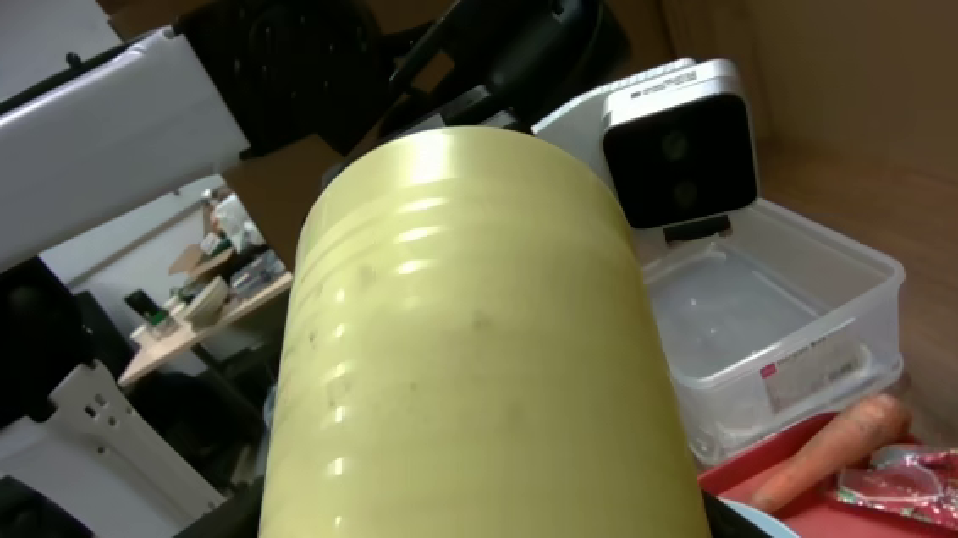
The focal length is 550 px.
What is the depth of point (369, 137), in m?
0.251
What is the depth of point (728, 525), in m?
0.074
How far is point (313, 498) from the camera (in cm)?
6.3
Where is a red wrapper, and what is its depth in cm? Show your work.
Pixel: (945, 488)
Edges: (925, 521), (929, 446)
Apparent size = sqrt((929 - 925)**2 + (521 - 446)**2) = 75 px
Actual size ~ 4.8 cm
Depth = focal length * actual size / apparent size = 550 * 4.8 / 75 = 35.2 cm
